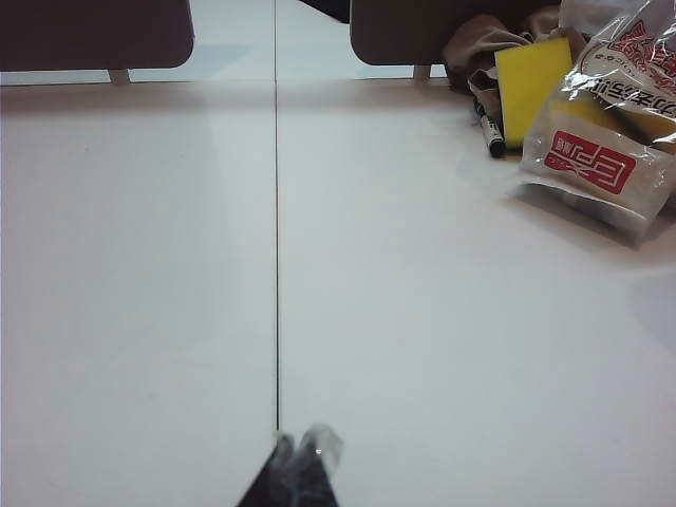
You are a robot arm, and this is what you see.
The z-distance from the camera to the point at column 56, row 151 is 46.7 centimetres.
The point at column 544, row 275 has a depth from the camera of 33.0 centimetres.
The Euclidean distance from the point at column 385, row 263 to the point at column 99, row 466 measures 20.4 centimetres.
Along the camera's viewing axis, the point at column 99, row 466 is 21.3 centimetres out.
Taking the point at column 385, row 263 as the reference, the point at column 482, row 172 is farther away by 11.7 centimetres.
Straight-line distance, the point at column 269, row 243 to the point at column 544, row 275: 19.5 centimetres.
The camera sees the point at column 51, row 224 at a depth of 36.7 centimetres.
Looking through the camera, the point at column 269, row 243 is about 35.3 centimetres away.
